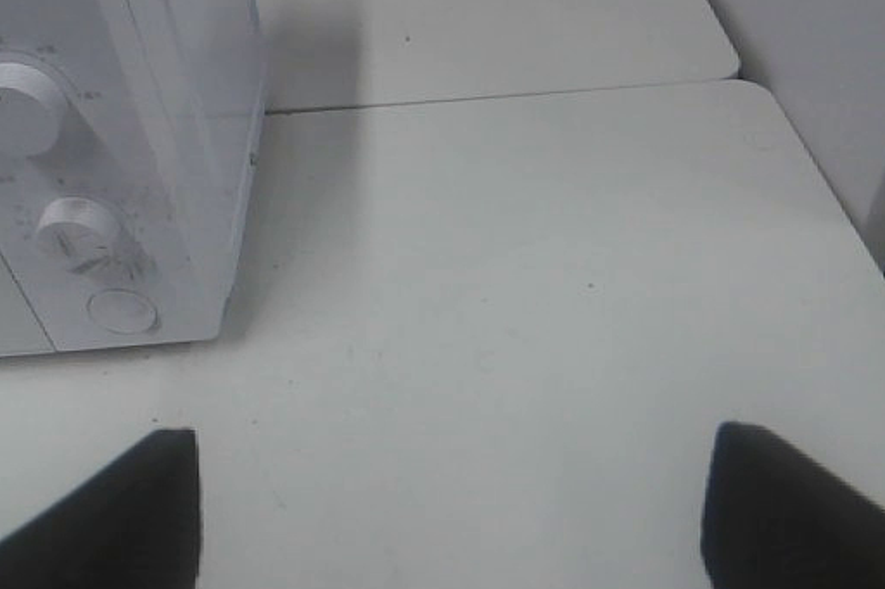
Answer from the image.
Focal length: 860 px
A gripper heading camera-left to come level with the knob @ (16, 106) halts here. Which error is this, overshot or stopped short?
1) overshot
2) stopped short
2
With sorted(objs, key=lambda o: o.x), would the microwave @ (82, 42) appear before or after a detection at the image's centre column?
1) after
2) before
2
